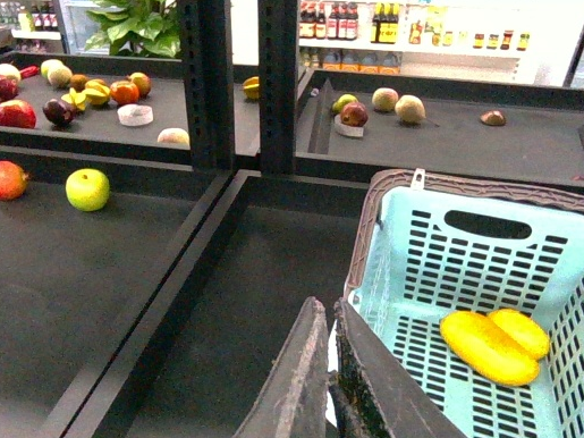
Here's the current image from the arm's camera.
Question: What's the distance from my viewpoint to the red apple @ column 5, row 179, in inches?
Answer: 36.1 inches.

Question: camera to the point at column 405, row 237 longer than camera to the green apple @ column 87, row 190?
Answer: No.

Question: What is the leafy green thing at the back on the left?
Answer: A plant

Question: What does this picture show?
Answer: A gripper reaches over dark display bins in a shop-like setting, with scattered fruit, a basket, and shelves of bottles and jars behind.

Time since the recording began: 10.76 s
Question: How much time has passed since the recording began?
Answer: 10.76 seconds

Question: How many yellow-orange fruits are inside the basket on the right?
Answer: There are two.

